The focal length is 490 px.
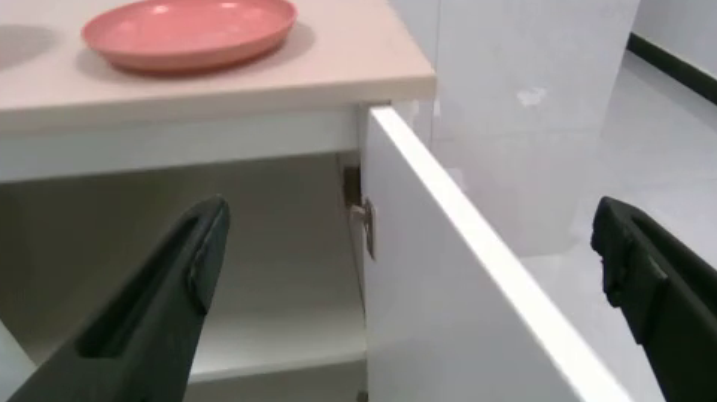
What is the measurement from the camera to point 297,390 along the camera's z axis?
821mm

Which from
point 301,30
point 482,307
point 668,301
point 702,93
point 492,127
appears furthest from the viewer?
point 702,93

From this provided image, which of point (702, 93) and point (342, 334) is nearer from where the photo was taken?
point (342, 334)

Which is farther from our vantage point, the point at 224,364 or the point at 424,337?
the point at 224,364

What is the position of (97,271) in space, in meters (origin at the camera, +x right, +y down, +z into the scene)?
(-0.370, 0.101, 0.704)

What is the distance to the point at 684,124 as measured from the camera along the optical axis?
1.61m

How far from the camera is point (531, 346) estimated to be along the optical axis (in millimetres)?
206

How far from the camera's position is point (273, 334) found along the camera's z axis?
606mm

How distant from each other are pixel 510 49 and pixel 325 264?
1.964 feet

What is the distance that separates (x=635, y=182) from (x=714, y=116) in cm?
52.7

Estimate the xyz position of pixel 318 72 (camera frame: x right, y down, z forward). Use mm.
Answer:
(-29, -92, 358)

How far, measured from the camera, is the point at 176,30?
0.45 metres

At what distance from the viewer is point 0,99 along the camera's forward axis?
13.62 inches

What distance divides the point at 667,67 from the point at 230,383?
1.99 m

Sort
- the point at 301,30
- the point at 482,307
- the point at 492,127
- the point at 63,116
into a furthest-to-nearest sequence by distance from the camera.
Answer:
the point at 492,127 → the point at 301,30 → the point at 63,116 → the point at 482,307

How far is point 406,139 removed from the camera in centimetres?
32.2

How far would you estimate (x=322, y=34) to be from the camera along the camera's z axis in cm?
42.4

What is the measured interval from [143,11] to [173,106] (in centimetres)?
16.6

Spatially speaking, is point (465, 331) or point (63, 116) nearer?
point (465, 331)

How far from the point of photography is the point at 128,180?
33.68 inches

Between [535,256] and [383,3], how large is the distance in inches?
35.60

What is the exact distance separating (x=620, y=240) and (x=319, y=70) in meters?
0.29

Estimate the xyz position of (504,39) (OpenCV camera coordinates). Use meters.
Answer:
(0.287, -0.317, 0.962)
